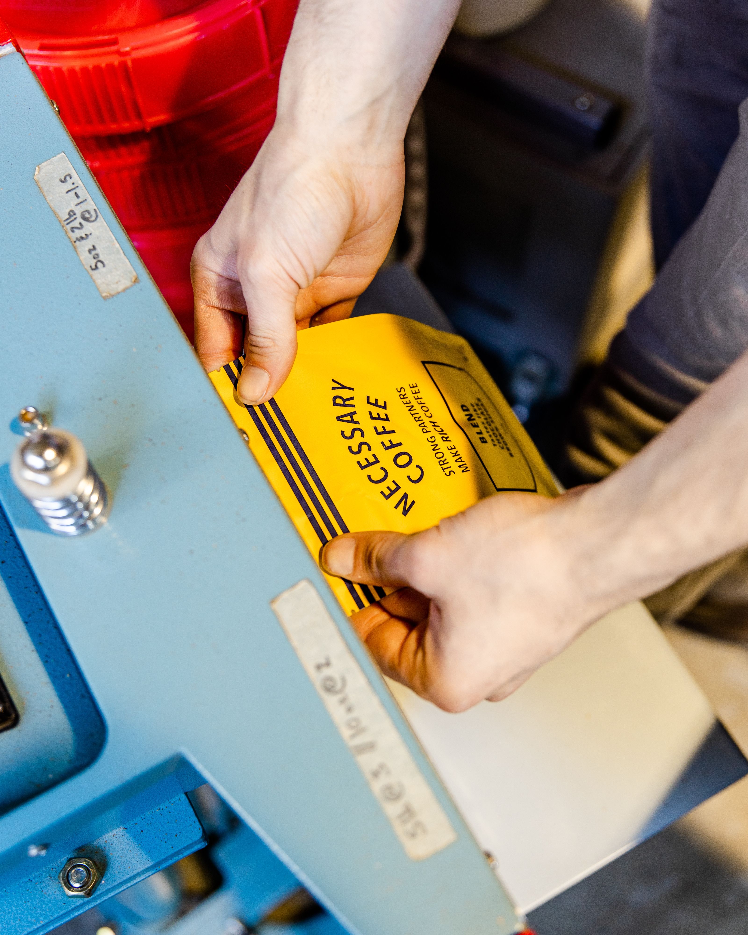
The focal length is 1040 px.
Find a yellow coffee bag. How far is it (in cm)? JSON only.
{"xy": [384, 433], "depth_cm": 52.8}
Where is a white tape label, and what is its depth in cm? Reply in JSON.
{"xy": [363, 723], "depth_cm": 42.5}
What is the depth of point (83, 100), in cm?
57.3
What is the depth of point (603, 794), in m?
0.59
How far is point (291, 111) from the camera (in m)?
0.54
